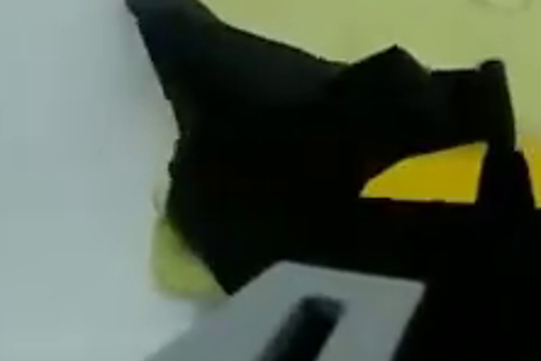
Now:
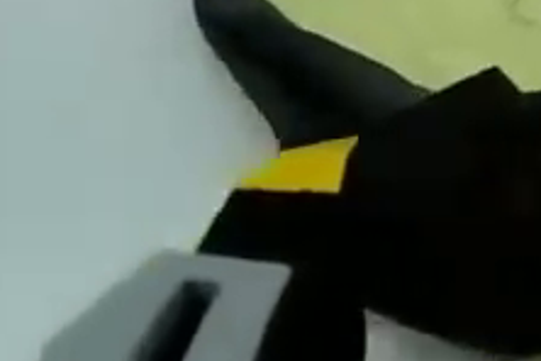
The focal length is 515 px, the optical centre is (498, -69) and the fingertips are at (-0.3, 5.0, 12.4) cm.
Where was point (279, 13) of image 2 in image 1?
[201, 6]
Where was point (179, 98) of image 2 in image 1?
[110, 93]
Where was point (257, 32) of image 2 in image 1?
[178, 25]
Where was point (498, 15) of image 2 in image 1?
[454, 0]
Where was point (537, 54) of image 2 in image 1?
[489, 44]
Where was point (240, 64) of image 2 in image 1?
[164, 58]
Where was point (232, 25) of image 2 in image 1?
[158, 17]
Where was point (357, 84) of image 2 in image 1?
[267, 79]
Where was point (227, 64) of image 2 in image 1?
[155, 58]
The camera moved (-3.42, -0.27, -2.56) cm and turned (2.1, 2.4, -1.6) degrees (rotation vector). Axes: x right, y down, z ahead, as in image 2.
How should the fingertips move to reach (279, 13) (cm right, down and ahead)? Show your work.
In image 1: (201, 6)
Lens distortion: too large to triangulate
Depth by eye ≈ 21.0 cm
Right of the camera ≈ -9.7 cm
Down from the camera ≈ 3.6 cm
Offset = (right, down, depth) − fingertips = (-9.7, 3.6, 21.0) − (-0.3, 5.0, 12.4) = (-9.4, -1.4, 8.6) cm
Would closing now pinch that exact spot? no
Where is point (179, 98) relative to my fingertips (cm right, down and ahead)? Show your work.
In image 1: (110, 93)
Lens distortion: too large to triangulate
Depth by eye ≈ 18.7 cm
Right of the camera ≈ -14.1 cm
Down from the camera ≈ 7.4 cm
Offset = (right, down, depth) − fingertips = (-14.1, 7.4, 18.7) − (-0.3, 5.0, 12.4) = (-13.8, 2.4, 6.3) cm
Would closing now pinch that exact spot? no
